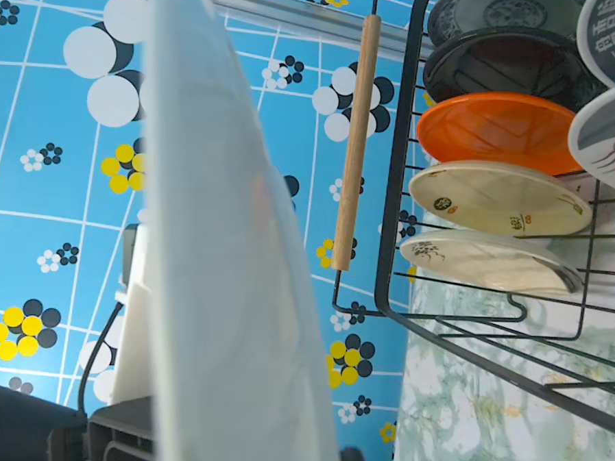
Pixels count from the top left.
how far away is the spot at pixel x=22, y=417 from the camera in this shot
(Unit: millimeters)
about 234 mm

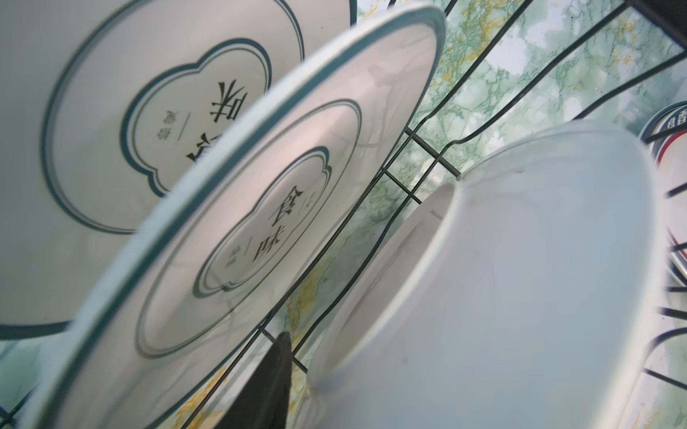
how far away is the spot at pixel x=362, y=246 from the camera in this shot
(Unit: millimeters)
about 213 mm

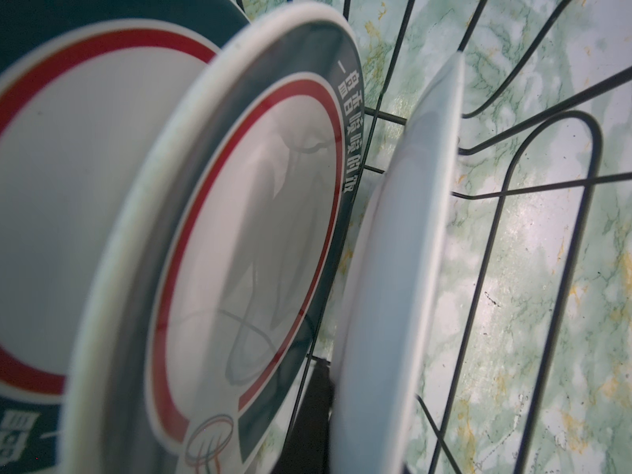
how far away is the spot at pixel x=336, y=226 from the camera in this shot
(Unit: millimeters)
about 176 mm

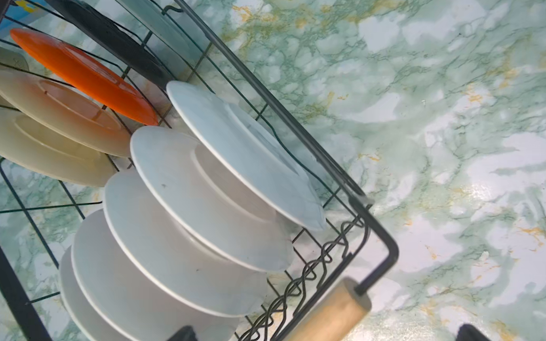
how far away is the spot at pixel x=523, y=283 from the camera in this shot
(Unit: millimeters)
about 217 mm

